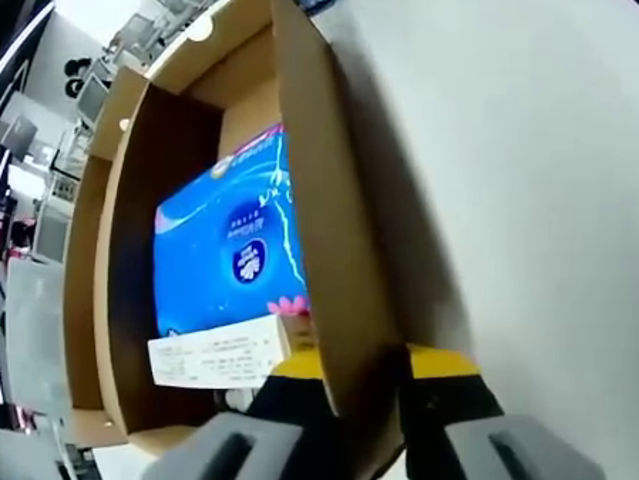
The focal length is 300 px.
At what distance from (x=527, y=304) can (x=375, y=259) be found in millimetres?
79

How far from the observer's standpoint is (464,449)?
0.05m

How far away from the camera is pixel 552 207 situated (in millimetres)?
116

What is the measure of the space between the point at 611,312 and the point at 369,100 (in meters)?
0.20

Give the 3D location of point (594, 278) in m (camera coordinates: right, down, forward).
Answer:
(0.129, 0.022, 0.098)

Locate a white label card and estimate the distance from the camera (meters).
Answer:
(217, 359), 0.125 meters

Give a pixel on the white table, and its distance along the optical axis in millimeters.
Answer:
(560, 157), 117 millimeters

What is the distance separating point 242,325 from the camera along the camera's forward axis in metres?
0.12

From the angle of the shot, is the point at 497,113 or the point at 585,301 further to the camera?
the point at 497,113

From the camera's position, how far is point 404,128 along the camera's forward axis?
0.565 ft

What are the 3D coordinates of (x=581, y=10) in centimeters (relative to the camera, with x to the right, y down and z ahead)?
(19.2, -17.4, 10.7)

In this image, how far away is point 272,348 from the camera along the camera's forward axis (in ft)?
0.36

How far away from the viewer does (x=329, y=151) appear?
136 millimetres

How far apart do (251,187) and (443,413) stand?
0.403 feet

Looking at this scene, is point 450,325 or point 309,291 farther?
point 450,325

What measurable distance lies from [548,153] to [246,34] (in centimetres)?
24.3

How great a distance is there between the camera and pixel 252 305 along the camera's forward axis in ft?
0.43

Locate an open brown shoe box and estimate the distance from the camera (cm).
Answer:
[318, 227], 10.3 cm

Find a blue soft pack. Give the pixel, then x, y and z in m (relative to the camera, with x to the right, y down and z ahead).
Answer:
(232, 242), at (-0.042, 0.002, 0.140)

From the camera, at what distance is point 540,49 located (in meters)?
0.13
